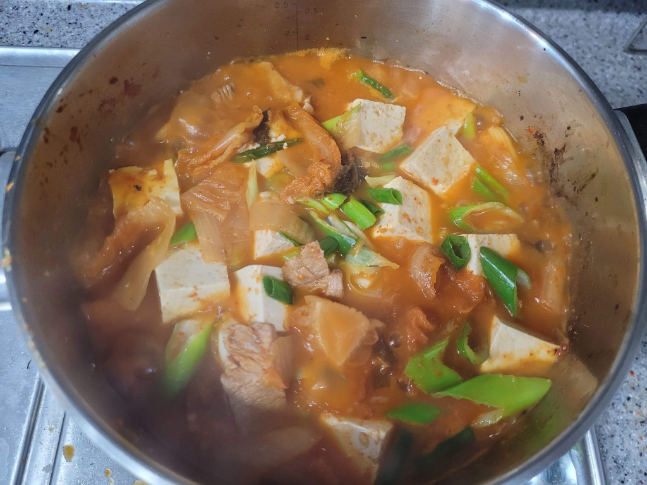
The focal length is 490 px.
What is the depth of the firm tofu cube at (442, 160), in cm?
22.3
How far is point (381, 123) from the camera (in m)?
0.221
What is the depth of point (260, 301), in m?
0.188
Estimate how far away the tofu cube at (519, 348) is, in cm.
19.7
